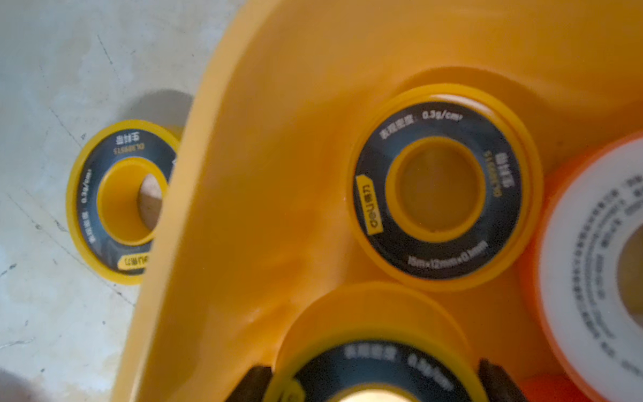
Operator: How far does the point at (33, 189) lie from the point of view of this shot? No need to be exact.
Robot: 7 in or so.
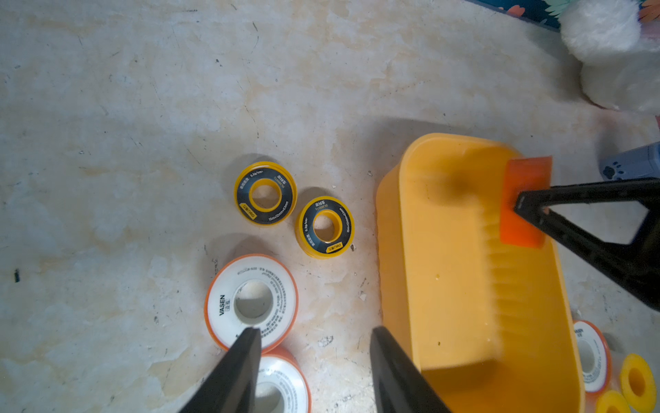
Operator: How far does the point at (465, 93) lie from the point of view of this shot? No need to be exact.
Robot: 13 in or so.
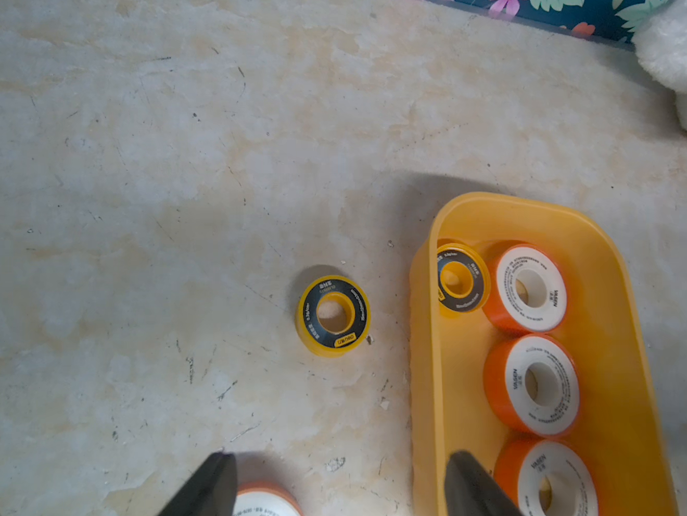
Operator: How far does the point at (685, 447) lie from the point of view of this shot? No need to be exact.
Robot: 12 in or so.
